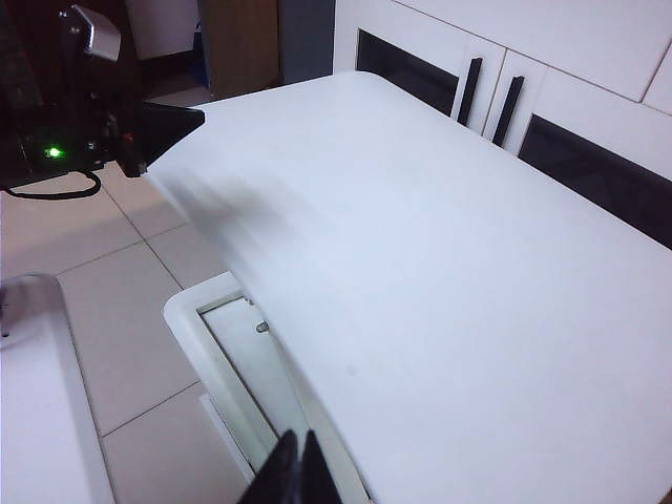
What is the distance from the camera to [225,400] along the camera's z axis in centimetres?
80.5

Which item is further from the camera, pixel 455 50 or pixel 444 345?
pixel 455 50

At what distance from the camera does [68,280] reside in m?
1.496

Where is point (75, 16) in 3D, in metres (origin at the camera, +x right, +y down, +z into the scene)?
(-0.201, -0.176, 0.359)

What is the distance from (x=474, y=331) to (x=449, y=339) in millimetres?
27

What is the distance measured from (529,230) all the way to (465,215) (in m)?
0.076

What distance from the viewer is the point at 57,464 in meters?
0.374

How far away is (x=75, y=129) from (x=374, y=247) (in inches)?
11.99

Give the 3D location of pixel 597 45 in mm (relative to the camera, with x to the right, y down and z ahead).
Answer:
(314, -251, 588)

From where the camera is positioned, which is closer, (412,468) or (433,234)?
(412,468)

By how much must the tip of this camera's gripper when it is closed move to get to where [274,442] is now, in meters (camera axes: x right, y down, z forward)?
(-0.097, 0.264, 0.655)

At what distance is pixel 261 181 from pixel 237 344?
1.282 feet

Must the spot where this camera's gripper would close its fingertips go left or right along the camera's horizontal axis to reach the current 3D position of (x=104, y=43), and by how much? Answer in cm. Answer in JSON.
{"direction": "left", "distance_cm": 17.3}

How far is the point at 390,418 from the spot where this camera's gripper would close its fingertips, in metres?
0.307

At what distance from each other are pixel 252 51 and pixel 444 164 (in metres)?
1.975

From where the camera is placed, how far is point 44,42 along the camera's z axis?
1908 mm

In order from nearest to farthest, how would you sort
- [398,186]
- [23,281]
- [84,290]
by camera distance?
[23,281], [398,186], [84,290]

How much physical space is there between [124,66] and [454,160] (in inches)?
83.34

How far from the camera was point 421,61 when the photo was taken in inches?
32.41

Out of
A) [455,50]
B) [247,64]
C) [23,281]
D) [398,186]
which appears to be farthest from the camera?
[247,64]

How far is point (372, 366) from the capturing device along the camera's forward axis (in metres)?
0.416

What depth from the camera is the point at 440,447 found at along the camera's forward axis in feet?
1.206

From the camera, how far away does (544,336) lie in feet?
1.491

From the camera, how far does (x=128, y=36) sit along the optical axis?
2.180m

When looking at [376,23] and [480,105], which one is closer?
[480,105]

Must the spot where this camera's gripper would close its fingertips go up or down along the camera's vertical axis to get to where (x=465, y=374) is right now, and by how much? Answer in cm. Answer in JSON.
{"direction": "down", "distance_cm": 7.1}

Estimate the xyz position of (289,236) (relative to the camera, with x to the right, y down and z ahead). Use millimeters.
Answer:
(-59, -15, 533)
